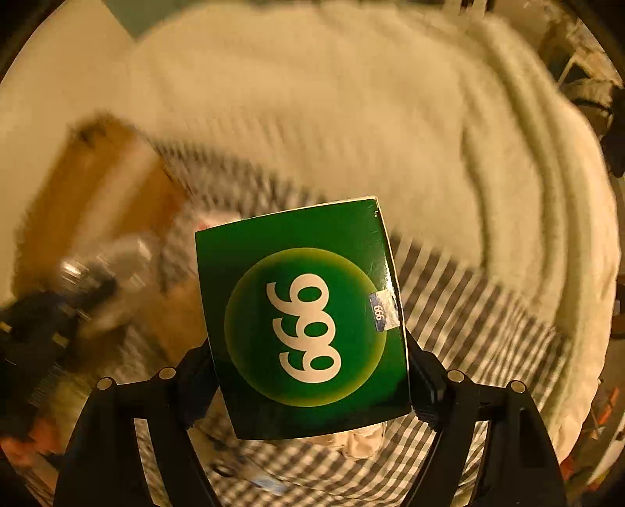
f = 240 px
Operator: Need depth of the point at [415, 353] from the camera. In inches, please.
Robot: 3.3 inches
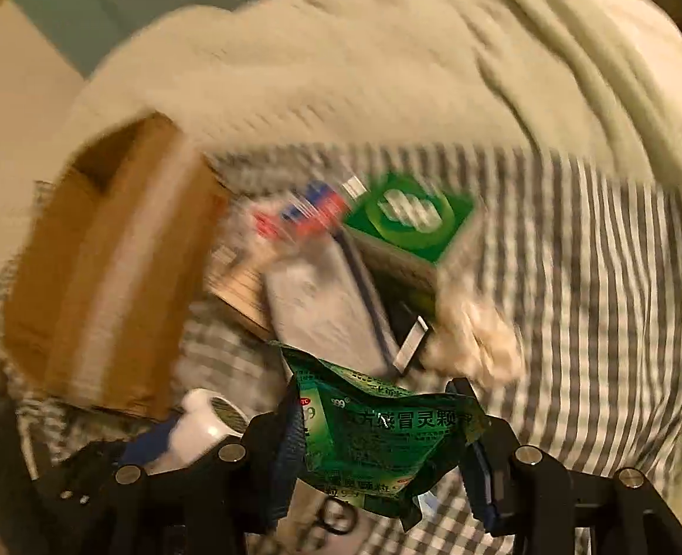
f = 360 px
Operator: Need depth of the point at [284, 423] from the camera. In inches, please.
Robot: 3.4 inches
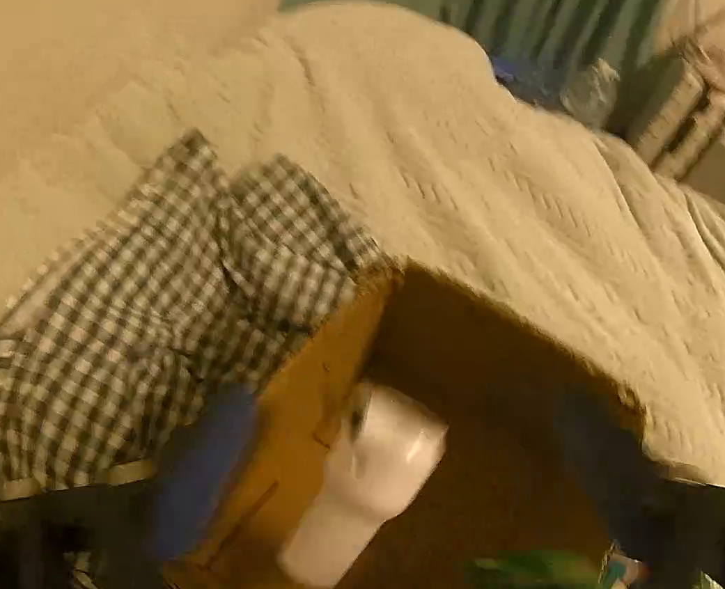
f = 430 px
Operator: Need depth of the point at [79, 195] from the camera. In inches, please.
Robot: 12.0 inches
